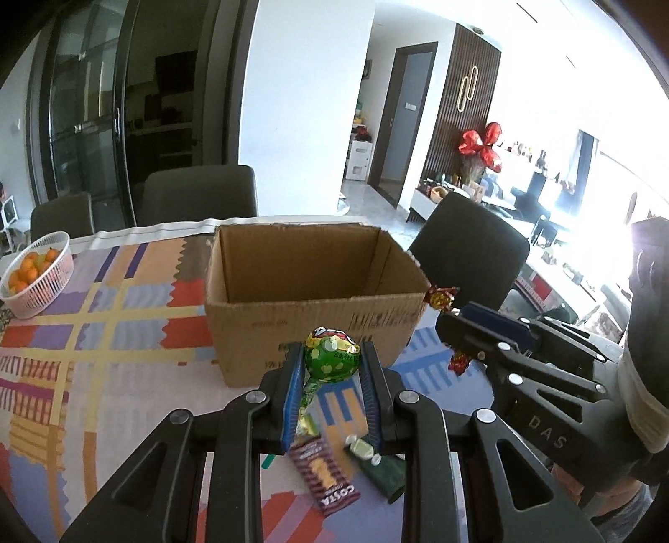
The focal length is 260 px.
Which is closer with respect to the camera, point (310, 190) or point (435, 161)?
point (310, 190)

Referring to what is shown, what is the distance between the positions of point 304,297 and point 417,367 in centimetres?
20.9

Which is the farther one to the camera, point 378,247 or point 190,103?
point 190,103

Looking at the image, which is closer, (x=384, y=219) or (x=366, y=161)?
(x=384, y=219)

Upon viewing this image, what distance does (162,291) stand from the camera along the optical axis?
390mm

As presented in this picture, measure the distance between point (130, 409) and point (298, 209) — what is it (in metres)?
1.378

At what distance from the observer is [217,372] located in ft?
0.996

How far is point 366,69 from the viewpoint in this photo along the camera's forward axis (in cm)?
295.7

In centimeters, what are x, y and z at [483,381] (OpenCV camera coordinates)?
(25.0, 16.0, 34.7)

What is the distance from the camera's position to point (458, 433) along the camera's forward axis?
0.063 m

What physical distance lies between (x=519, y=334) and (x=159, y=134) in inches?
139.31

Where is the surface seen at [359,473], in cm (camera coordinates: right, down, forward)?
(3.1, 21.4, 23.2)

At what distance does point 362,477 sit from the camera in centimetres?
22.8

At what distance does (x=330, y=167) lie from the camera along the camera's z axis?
134.6 cm

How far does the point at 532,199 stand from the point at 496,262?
3.243 metres

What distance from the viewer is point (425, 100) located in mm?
2007

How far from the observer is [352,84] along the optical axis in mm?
1042

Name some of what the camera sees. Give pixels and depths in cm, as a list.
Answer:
- Costa packet [326,476]: 21.9 cm
- green-wrapped lollipop [330,355]: 10.3 cm
- table [150,296]: 37.7 cm
